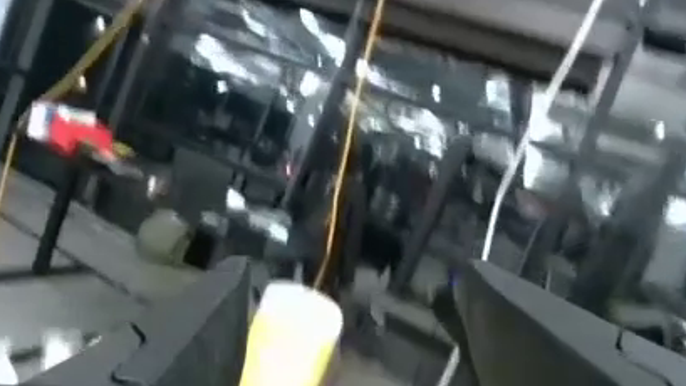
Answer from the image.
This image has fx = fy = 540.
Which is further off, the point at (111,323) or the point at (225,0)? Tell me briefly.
The farther one is the point at (225,0).
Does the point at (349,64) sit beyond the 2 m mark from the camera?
Yes
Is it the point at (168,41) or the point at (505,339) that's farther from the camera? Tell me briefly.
Farther: the point at (168,41)
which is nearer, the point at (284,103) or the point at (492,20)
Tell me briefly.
The point at (492,20), I think.
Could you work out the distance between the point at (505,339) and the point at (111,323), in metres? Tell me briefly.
It comes to 2.93 m.
